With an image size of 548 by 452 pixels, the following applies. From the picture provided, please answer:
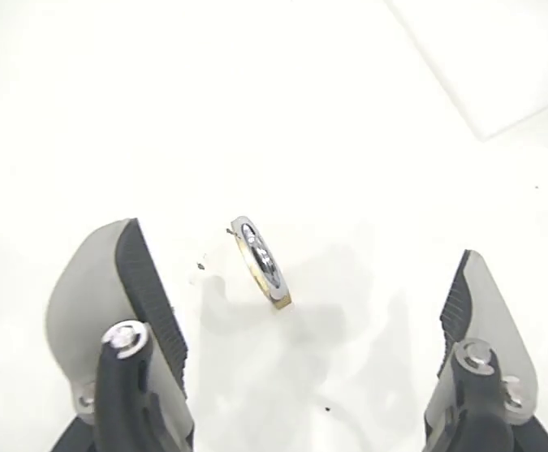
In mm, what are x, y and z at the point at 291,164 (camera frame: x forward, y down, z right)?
(213, -33, 10)

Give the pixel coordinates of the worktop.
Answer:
[11, 66]

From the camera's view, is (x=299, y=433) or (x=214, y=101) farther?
(x=214, y=101)

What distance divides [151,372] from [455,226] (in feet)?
0.60

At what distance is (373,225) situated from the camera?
20.8cm

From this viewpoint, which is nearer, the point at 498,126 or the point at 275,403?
the point at 275,403

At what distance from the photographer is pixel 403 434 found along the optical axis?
188mm

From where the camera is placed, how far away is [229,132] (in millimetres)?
216

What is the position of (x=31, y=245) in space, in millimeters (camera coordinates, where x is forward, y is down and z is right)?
(204, 10, -122)

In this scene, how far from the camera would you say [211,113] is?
0.716 feet

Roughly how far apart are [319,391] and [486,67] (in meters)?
0.21

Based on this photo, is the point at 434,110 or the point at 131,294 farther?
the point at 434,110

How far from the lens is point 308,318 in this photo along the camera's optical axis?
0.651ft

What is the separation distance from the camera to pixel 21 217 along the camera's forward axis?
207 mm

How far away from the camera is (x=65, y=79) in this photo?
0.22 m

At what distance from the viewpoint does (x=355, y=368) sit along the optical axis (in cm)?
19.4

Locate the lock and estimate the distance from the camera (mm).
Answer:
(261,260), 177 mm

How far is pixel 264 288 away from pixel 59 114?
14.6 centimetres
